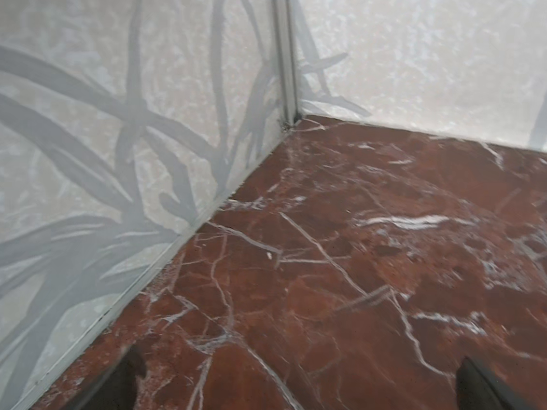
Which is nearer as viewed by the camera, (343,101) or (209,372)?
(209,372)

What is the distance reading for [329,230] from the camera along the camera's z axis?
0.360 m

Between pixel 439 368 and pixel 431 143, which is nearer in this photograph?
pixel 439 368

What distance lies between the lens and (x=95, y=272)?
1.204ft

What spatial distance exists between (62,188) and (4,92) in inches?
3.41

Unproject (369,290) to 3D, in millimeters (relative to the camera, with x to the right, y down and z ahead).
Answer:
(90, 73, 299)

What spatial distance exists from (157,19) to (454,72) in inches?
15.59

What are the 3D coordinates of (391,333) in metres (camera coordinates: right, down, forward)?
(0.099, 0.099, 0.267)

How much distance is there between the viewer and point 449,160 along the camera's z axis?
42.1cm

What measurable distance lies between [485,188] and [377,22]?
0.268 meters

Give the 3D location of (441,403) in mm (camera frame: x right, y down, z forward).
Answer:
(119, 130, 226)

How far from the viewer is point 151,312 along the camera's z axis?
31.7cm

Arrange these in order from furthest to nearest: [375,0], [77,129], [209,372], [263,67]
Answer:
[263,67], [375,0], [77,129], [209,372]

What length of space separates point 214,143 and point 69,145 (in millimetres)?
193

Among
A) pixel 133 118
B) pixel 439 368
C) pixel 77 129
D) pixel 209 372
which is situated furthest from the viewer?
pixel 133 118

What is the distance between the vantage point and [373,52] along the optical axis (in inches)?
19.14

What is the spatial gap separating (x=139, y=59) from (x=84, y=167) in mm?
120

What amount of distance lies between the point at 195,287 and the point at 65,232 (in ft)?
0.439

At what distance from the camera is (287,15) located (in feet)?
1.663

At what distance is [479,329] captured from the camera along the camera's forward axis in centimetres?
25.7

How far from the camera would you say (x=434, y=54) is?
44.5 cm

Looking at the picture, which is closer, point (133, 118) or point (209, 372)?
point (209, 372)

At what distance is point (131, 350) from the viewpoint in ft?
0.958
